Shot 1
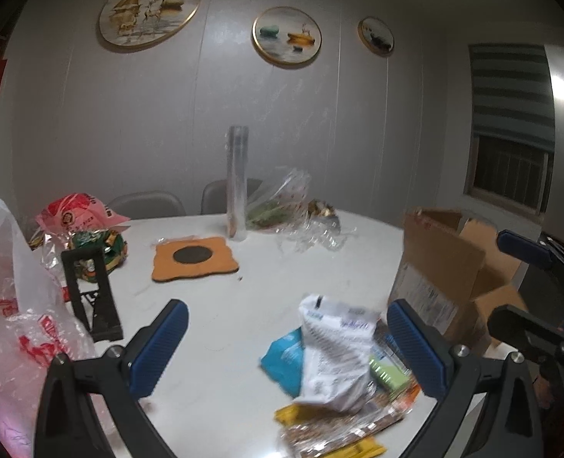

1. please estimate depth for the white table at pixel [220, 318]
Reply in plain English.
13.3 inches.
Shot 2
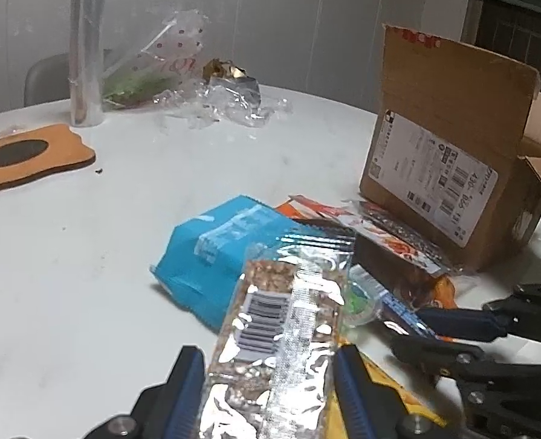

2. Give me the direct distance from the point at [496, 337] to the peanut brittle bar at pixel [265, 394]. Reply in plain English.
Best guess: 5.7 inches.
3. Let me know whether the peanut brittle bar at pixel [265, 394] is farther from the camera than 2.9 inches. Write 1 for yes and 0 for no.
1
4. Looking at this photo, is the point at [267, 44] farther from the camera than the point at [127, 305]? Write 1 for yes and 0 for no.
1
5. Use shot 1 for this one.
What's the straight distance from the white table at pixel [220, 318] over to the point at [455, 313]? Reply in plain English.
I'd say 13.3 inches.
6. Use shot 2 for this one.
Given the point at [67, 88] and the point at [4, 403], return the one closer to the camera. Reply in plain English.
The point at [4, 403] is the nearer one.
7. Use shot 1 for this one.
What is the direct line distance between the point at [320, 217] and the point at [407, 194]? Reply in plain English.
Best guess: 52.9 inches.
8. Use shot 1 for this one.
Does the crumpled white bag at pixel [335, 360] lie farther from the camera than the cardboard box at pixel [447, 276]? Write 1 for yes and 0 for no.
0
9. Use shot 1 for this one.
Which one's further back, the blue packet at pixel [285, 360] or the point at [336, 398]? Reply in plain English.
The blue packet at pixel [285, 360] is further away.
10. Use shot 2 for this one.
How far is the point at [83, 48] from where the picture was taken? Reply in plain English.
Somewhere near 17.6 inches.
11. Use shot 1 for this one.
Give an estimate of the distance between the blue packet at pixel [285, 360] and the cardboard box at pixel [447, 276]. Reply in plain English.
8.8 inches or so.
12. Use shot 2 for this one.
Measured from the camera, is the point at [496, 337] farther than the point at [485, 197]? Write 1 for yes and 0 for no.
0
